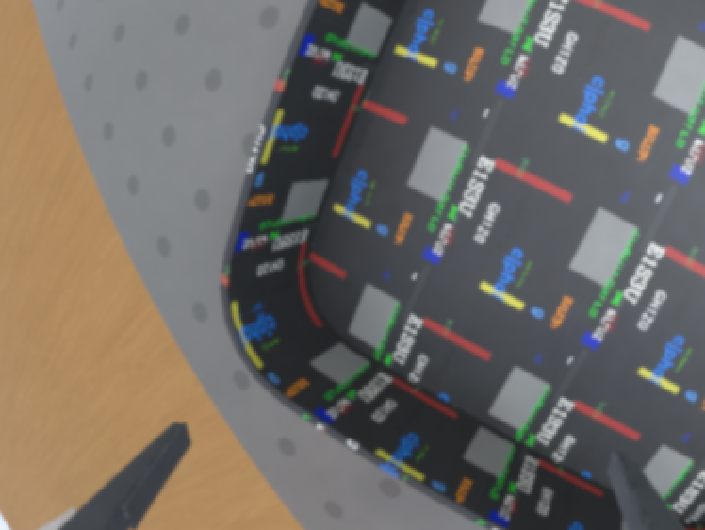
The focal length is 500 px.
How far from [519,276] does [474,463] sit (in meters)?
0.068

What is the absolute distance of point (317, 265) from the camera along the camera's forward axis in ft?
0.688

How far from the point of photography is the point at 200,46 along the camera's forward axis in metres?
0.225

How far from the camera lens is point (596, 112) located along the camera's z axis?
0.480 feet

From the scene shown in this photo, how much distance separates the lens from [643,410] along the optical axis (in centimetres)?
15.5

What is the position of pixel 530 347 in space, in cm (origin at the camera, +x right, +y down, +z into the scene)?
(6.4, 3.0, 17.2)

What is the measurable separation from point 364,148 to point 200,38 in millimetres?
110

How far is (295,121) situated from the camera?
156mm

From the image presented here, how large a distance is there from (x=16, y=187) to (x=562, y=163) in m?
2.057

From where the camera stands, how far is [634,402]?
15.7cm

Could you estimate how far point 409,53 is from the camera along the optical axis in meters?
0.174

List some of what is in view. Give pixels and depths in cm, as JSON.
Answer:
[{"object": "bin", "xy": [641, 183], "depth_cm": 14.3}]

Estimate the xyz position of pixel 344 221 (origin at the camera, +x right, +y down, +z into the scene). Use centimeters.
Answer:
(-0.3, -1.7, 20.0)

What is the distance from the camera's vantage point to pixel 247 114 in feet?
0.713
